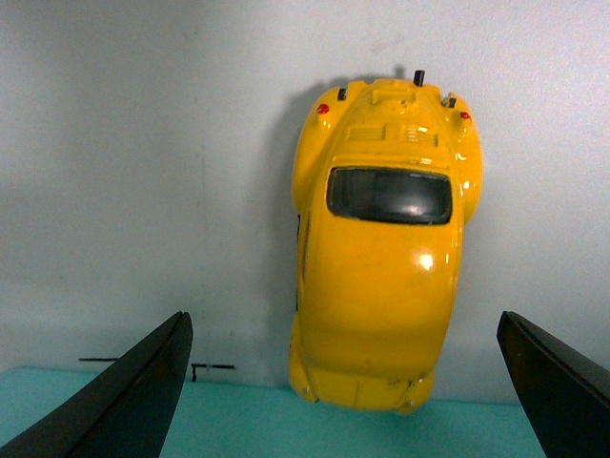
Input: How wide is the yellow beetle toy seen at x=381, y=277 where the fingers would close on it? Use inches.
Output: About 1.4in
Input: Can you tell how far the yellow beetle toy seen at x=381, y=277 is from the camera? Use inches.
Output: About 3.1in
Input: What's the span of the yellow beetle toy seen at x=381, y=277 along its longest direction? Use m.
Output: About 0.083m
